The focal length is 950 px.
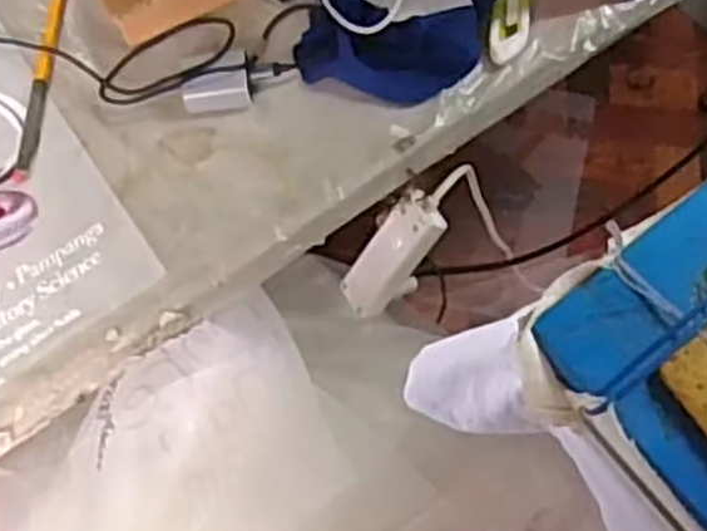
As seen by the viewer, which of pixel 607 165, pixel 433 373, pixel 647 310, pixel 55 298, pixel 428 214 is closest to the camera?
pixel 647 310

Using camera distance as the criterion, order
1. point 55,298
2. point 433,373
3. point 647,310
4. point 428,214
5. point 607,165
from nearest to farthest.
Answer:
point 647,310 → point 433,373 → point 55,298 → point 428,214 → point 607,165

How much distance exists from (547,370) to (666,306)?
0.06m

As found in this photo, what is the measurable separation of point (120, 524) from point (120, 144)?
327 millimetres

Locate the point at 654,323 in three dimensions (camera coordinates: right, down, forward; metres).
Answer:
(0.138, 0.026, 0.433)

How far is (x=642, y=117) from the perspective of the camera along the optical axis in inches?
61.82

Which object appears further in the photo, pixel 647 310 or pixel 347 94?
pixel 347 94

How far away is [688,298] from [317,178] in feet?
1.02

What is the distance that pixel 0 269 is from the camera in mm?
674

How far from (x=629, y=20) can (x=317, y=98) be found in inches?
9.94

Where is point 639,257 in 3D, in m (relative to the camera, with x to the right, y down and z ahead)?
(0.136, -0.004, 0.448)

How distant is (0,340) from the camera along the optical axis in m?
0.65

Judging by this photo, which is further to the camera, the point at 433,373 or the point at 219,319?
the point at 219,319

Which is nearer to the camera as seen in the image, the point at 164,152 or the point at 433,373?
the point at 433,373

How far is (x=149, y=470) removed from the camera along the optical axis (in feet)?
2.72

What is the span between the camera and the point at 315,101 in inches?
27.72

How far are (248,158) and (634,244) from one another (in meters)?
0.33

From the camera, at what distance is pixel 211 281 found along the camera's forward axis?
65.7 cm

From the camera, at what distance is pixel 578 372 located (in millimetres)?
432

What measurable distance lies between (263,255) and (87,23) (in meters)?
0.25

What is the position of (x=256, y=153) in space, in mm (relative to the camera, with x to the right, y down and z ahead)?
(-70, -81, 691)

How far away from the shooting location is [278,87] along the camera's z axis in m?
0.71

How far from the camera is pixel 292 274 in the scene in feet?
3.15
